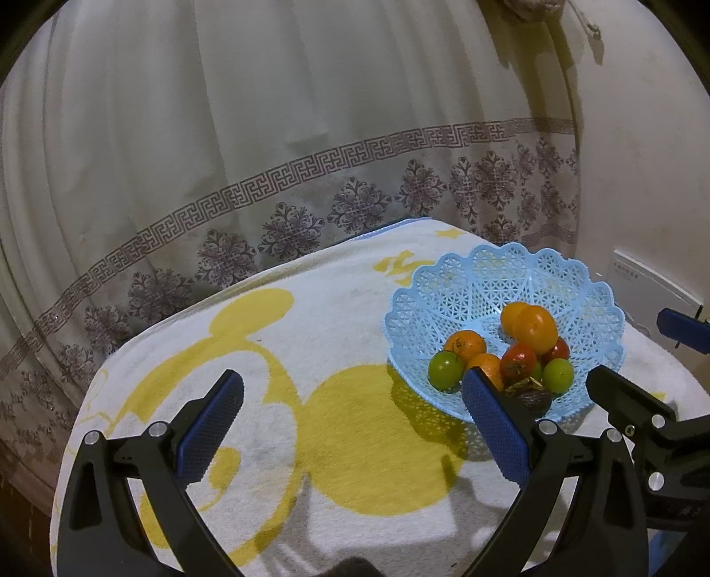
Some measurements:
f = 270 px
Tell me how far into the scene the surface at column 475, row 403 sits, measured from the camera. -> Its depth is about 9.6 centimetres.
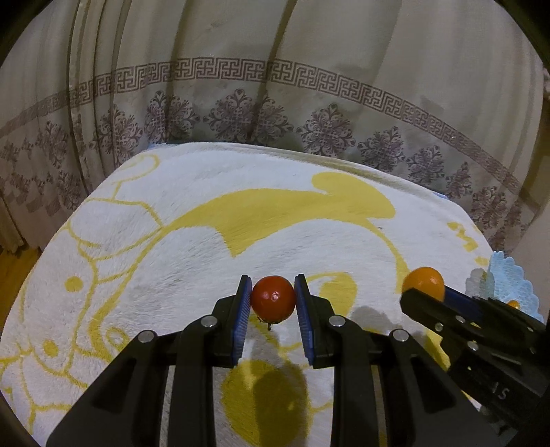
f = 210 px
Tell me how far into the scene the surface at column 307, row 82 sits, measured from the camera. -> Its depth is about 33.9 centimetres.
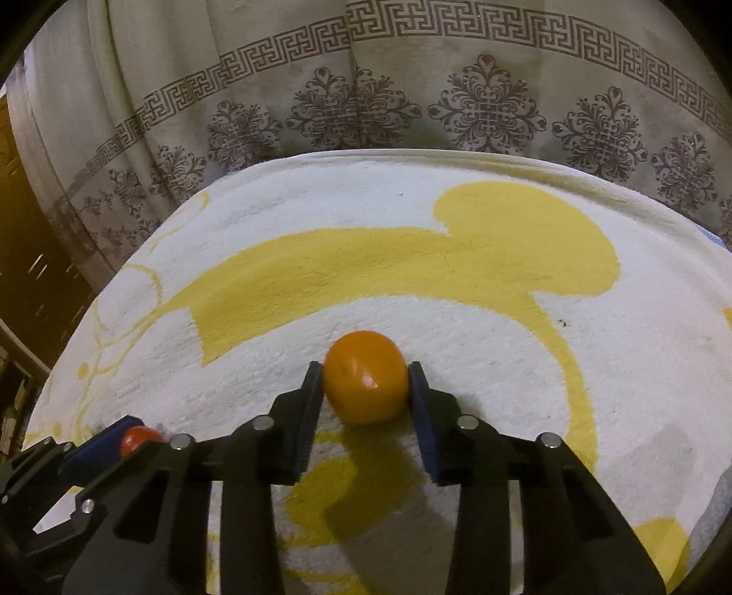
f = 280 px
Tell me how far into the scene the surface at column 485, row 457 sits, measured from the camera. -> Its depth is about 6.1 centimetres.
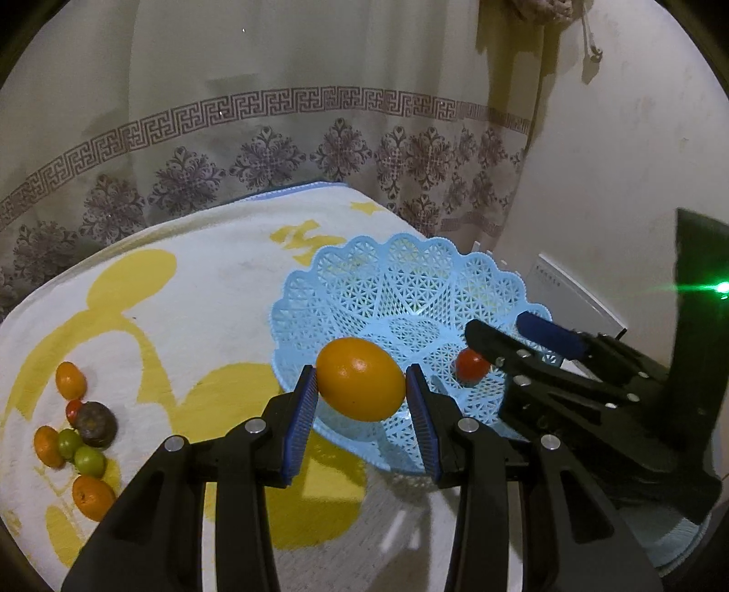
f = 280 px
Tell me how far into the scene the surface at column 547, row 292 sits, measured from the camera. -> Its depth is about 83.0 centimetres.
